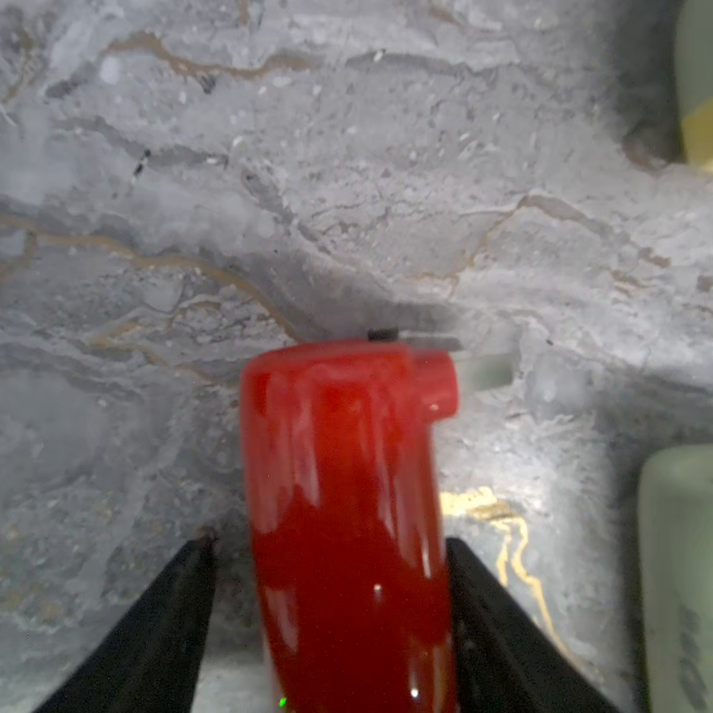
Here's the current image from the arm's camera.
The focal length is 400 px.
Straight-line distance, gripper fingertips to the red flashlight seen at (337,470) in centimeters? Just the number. 4.2
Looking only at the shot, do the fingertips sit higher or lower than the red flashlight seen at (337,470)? lower
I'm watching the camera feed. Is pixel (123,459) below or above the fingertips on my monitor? above
